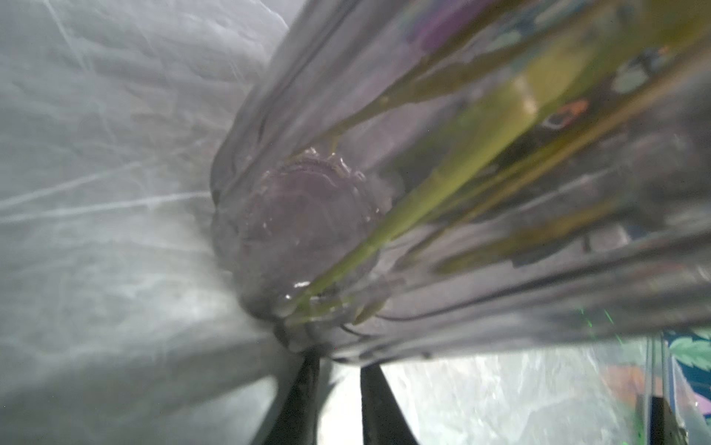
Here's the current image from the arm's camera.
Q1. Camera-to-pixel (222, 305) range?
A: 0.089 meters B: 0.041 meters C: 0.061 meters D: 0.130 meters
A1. A: 0.089 meters

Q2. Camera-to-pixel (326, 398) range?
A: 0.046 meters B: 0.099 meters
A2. B: 0.099 meters

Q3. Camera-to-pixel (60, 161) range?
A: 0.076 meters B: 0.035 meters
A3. A: 0.076 meters

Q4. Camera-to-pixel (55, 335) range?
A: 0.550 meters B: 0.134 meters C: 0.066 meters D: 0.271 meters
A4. C: 0.066 meters

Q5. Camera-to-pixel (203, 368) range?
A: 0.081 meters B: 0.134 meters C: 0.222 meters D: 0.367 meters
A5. A: 0.081 meters

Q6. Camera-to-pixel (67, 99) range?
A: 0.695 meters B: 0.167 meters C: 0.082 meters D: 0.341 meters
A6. C: 0.082 meters

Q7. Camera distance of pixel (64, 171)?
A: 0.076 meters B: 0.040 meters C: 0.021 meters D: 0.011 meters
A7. A: 0.076 meters

